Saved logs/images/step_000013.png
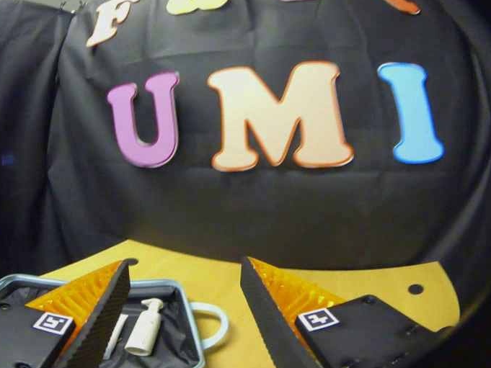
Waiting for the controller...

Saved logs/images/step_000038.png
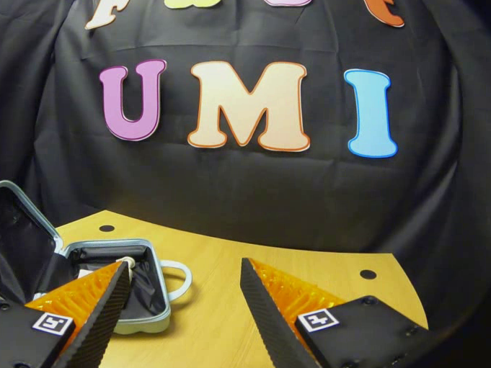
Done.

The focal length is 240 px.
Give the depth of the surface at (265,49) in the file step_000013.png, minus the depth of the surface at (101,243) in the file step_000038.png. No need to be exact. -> 4 in
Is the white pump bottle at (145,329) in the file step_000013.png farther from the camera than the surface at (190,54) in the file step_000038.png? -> no
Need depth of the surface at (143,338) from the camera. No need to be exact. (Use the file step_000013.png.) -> 12 in
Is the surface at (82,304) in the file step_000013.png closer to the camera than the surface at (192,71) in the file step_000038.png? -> yes
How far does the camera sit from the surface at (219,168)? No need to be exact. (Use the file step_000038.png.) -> 28 in
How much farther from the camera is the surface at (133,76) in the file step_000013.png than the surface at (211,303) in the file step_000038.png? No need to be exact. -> 8 in
